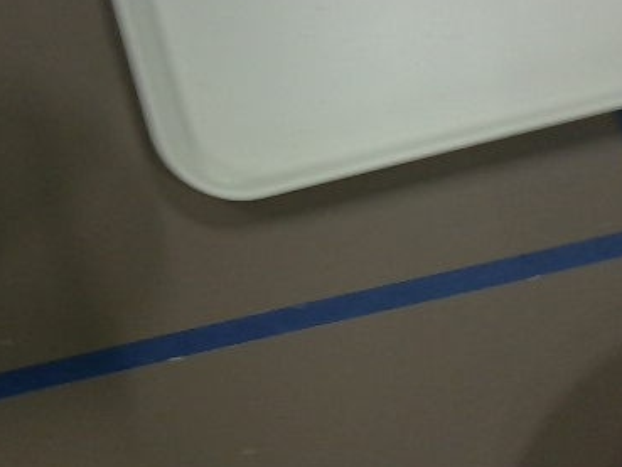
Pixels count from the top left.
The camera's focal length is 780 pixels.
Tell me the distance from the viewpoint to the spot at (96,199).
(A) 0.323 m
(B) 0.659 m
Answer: A
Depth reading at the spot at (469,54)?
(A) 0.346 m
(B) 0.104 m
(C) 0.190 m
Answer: A
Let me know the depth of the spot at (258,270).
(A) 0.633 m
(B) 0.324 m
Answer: B
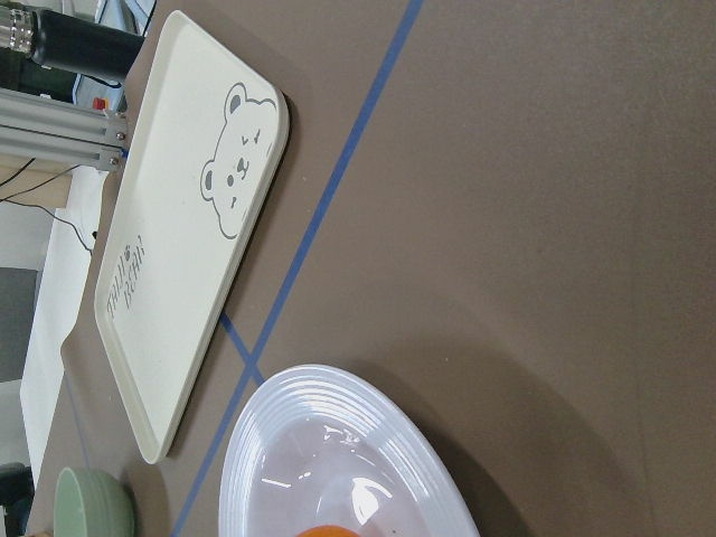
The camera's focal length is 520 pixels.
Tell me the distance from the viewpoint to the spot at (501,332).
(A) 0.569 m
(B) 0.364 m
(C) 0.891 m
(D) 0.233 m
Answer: D
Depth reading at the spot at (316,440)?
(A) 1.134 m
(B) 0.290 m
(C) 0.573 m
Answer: B
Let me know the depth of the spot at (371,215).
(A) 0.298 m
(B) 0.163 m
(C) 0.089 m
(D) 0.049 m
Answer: A
